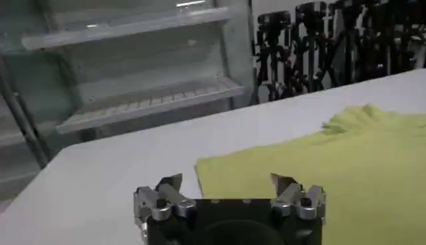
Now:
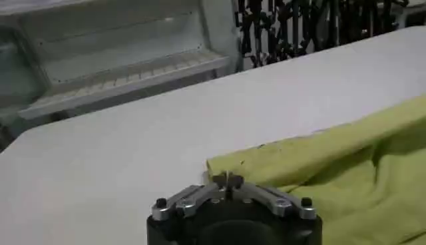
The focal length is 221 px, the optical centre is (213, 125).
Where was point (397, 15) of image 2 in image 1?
[415, 51]
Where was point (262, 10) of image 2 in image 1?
[279, 44]
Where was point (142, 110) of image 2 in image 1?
[163, 136]
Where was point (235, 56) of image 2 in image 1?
[251, 86]
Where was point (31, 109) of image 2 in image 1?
[65, 125]
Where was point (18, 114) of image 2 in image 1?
[56, 129]
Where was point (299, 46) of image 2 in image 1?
[315, 77]
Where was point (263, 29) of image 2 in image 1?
[279, 62]
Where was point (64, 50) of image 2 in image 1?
[97, 73]
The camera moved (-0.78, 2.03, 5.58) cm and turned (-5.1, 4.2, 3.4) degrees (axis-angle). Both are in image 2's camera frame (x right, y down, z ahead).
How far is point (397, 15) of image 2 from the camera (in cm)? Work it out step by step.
Same point in image 1: (415, 51)
Lens distortion: small
With the camera's turn undone = (415, 51) rotated by (5.1, -4.2, -3.4) degrees = (388, 22)
Disparity in x = 388 - 397 = -9 px, too small to triangulate
Depth ≈ 134.5 cm
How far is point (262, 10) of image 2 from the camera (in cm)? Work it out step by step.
Same point in image 1: (279, 44)
Lens distortion: small
With the camera's turn undone = (279, 44) rotated by (5.1, -4.2, -3.4) degrees = (258, 19)
Disparity in y = 19 - 10 = 9 px, too small to triangulate
Depth ≈ 109.9 cm
